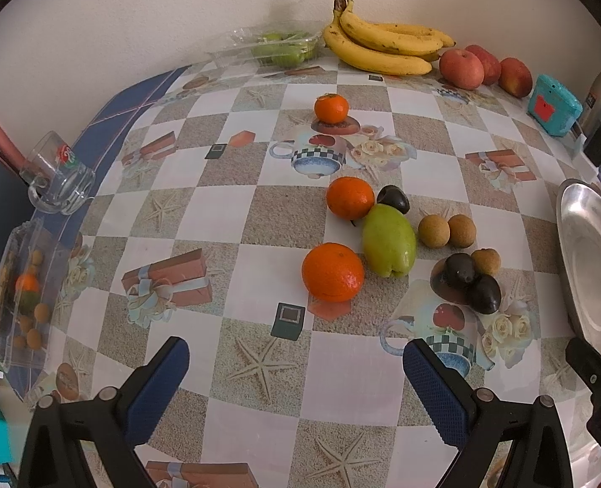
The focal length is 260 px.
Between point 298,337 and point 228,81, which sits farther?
point 228,81

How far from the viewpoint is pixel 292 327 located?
172 mm

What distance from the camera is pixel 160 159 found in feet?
0.918

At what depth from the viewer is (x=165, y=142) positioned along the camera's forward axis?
0.963 ft

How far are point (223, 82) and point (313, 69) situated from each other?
0.145 m

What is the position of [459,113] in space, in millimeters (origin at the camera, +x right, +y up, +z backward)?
(208, 175, -261)

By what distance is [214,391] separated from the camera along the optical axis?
0.156 m

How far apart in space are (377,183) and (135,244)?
0.796 ft

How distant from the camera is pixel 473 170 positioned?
219 millimetres

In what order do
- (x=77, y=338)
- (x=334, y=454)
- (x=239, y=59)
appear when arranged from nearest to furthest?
(x=334, y=454) < (x=77, y=338) < (x=239, y=59)

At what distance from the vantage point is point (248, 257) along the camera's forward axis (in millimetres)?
202

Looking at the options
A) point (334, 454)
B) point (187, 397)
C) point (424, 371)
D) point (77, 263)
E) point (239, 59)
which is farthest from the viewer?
point (239, 59)

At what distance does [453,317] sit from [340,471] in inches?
5.33

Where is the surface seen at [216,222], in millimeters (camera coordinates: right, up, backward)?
(-75, 20, -222)

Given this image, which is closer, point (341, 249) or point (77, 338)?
point (341, 249)

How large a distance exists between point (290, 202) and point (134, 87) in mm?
595

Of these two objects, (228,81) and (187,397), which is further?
(228,81)

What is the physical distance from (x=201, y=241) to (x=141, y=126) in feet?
0.886

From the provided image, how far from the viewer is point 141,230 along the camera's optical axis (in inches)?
9.12

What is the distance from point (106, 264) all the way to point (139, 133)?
0.719ft

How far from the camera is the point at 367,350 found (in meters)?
0.158

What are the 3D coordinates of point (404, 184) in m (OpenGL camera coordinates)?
(0.095, 0.055, -0.219)

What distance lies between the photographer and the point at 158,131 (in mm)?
307
